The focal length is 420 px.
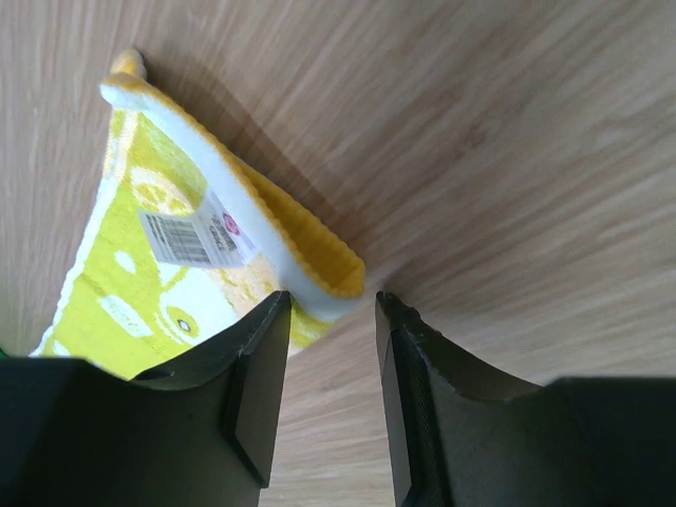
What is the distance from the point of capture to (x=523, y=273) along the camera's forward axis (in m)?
0.118

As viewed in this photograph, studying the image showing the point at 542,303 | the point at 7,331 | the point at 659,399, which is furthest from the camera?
the point at 7,331

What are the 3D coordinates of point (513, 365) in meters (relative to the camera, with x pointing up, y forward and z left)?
(-0.037, 0.137, -0.058)

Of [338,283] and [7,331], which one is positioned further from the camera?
[7,331]

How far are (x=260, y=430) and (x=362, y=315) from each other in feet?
0.233

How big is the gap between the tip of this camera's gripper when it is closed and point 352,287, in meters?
0.012

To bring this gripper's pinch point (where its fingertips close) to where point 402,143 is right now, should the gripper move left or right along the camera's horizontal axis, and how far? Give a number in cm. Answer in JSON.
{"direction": "right", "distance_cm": 2.1}

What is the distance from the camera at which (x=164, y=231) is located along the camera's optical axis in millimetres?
180

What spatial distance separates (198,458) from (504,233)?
0.093 metres

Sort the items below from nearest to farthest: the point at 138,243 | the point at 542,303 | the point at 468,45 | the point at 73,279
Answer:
the point at 468,45
the point at 542,303
the point at 138,243
the point at 73,279

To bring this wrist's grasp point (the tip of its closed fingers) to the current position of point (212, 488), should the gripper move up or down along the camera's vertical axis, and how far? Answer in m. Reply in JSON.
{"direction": "down", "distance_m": 0.023}

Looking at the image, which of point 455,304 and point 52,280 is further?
point 52,280

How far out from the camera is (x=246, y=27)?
0.399 ft

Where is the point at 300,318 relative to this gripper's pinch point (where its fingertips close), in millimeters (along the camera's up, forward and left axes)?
(-7, 10, 12)

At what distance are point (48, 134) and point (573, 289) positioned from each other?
0.244m

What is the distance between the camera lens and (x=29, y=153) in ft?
0.751

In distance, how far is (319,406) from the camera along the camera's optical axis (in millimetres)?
213

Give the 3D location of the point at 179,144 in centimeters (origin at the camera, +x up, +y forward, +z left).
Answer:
(3.7, 14.1, 5.5)

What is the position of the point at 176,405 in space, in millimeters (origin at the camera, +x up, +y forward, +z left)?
(-18, 49, 19)

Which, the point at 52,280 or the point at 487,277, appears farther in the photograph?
the point at 52,280

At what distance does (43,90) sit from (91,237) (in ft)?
0.249

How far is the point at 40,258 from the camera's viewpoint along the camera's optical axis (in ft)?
1.000

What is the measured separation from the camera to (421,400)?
0.248ft

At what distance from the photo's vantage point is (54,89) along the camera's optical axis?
0.609ft

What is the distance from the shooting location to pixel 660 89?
0.270ft

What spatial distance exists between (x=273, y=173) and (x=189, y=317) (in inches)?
4.44

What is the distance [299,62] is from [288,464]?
24.8 cm
